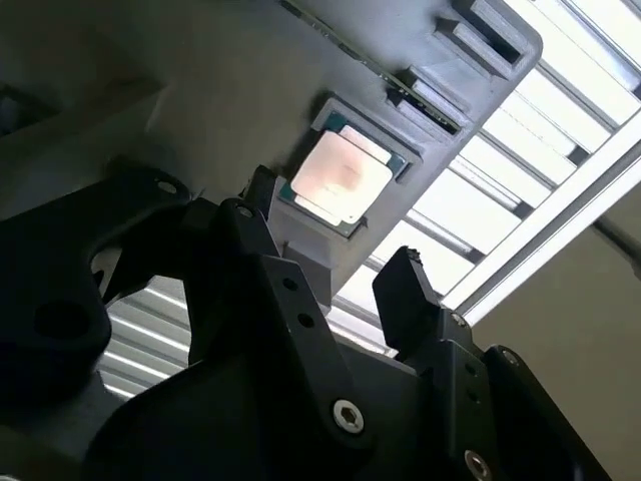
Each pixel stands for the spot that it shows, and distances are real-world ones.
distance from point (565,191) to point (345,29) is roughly 15.6cm
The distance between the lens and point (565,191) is 22.9cm.
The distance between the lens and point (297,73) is 19.0cm.
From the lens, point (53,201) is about 8.0cm away.
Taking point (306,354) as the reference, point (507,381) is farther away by 3.3cm.
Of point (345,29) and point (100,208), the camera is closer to point (100,208).
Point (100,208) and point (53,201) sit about 0.9cm from each other.
